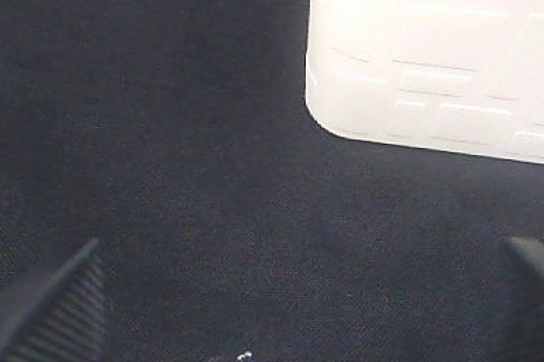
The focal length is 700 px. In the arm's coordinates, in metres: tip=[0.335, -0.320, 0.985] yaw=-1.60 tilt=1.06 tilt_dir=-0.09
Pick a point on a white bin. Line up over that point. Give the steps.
White bin: pixel (524, 19)
Spot straight below the gripper: below the image
Gap right in the image ≈ 0.123 m
Gap up in the image ≈ 0.192 m
Image right, in the arm's axes = (cos(yaw), sin(yaw)) = (cos(-1.60), sin(-1.60)) = (-0.029, -1.000)
Image up, in the arm's axes = (-sin(yaw), cos(yaw)) = (1.000, -0.029)
Move = gap right · image right + gap up · image up = 0.123 · (-0.029, -1.000) + 0.192 · (1.000, -0.029) = (0.188, -0.129) m
New position = tip + move = (0.335, -0.320) + (0.188, -0.129) = (0.523, -0.449) m
Distance to move = √(0.188² + (-0.129)²) = 0.228 m
Lined up to begin with (within 0.02 m)? 0.228 ≥ 0.02, so no
